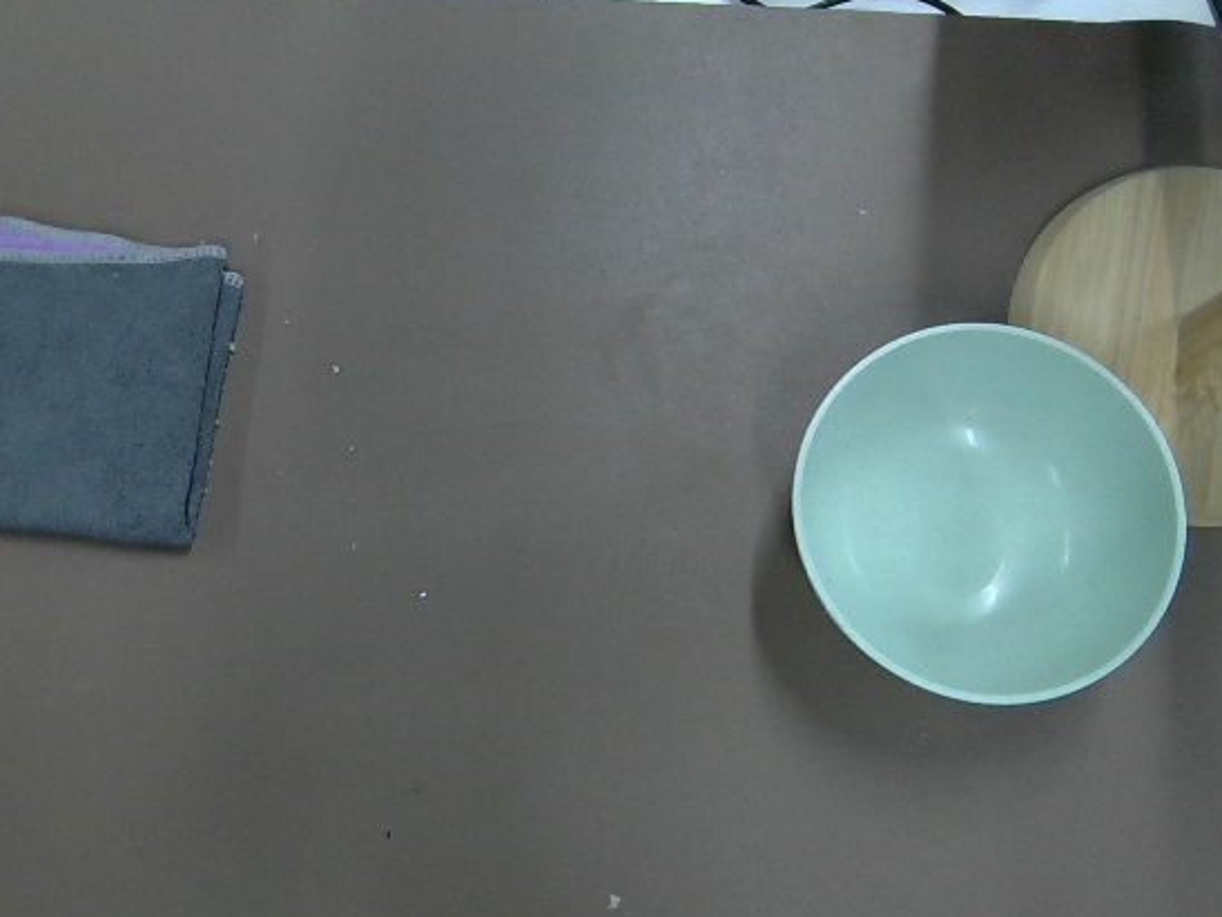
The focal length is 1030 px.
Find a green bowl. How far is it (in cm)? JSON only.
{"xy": [988, 503], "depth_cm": 40.1}
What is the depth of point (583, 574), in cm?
41.2
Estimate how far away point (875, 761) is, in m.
0.396
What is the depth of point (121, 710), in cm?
40.6
